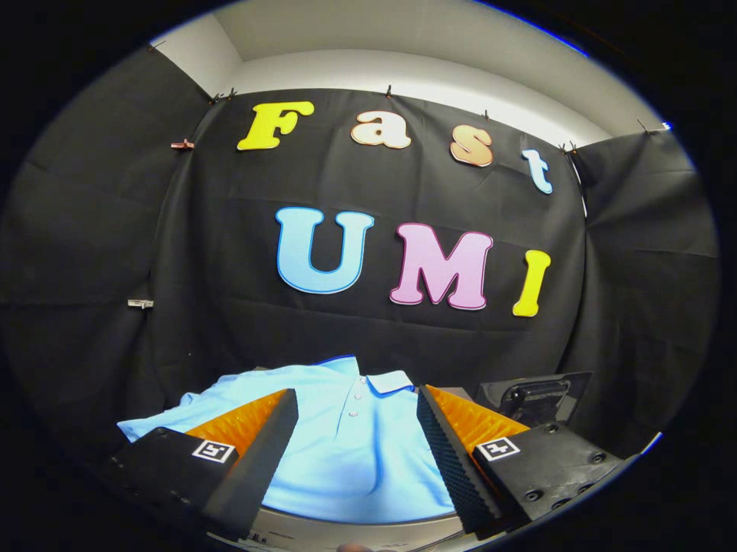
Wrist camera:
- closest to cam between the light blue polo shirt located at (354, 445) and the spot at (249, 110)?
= light blue polo shirt located at (354, 445)
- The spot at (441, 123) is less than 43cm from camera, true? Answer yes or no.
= No
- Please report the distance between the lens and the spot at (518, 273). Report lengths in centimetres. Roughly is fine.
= 91
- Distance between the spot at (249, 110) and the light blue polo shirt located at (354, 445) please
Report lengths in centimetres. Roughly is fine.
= 131
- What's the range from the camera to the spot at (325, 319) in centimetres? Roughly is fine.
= 83
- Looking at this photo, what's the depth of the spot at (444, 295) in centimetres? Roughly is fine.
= 88
